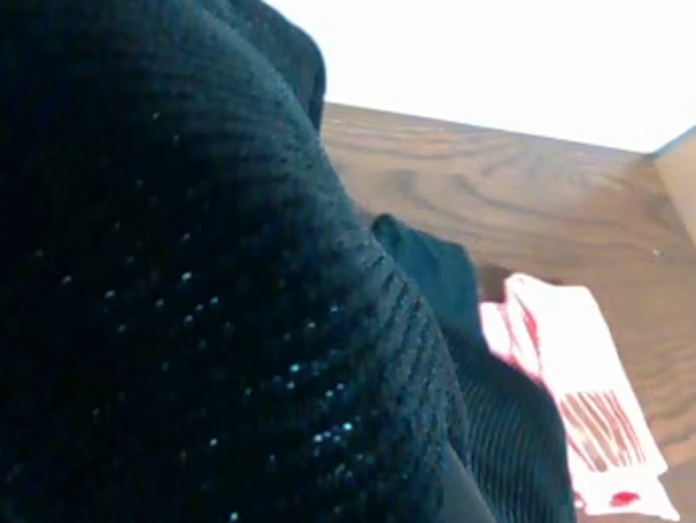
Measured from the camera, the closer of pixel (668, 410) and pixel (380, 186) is pixel (380, 186).
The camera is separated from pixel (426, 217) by five hundred forty-one millimetres.
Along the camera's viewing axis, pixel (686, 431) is six hundred eight millimetres out.
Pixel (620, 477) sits four hundred fifty-five millimetres from the camera.
